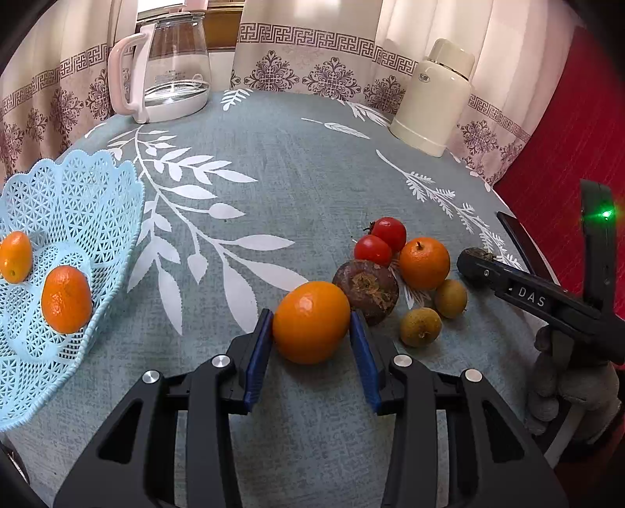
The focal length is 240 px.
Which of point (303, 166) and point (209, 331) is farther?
point (303, 166)

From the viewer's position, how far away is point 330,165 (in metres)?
0.259

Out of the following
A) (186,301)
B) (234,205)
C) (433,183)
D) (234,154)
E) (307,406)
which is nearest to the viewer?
(307,406)

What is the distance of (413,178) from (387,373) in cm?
28.3

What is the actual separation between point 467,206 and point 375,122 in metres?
0.279

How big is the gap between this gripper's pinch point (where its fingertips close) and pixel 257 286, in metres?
0.039

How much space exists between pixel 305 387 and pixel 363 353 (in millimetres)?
45

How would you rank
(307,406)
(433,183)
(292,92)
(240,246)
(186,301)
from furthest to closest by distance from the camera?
(292,92)
(433,183)
(240,246)
(186,301)
(307,406)

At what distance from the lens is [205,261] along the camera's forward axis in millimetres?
147

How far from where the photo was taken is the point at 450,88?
0.300 metres

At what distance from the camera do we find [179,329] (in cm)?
11.5

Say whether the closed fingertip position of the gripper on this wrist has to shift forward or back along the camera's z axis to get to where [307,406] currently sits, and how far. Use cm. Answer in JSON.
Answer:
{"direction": "back", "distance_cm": 2.8}

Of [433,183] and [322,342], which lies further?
[433,183]

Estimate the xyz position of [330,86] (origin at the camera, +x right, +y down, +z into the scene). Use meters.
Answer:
(0.051, -0.428, 0.498)

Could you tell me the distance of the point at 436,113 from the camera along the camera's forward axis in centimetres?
34.2

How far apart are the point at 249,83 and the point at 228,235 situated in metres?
0.461

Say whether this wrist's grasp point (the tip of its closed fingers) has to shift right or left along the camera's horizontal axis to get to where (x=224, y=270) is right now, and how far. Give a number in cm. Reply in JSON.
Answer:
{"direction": "left", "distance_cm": 5.5}

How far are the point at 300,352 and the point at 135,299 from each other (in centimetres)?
10.5

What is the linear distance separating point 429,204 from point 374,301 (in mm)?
185

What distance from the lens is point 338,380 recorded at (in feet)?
0.379

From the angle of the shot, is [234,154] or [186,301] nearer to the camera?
[186,301]

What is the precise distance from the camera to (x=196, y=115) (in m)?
0.303

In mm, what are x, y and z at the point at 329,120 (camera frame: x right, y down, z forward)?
(33, -232, 365)

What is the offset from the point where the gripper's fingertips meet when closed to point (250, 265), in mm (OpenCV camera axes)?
(-39, -29, 24)

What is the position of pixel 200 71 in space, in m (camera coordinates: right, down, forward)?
(-0.198, -0.336, 0.307)

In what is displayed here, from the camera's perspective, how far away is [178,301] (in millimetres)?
125

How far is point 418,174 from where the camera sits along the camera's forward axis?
1.004 ft
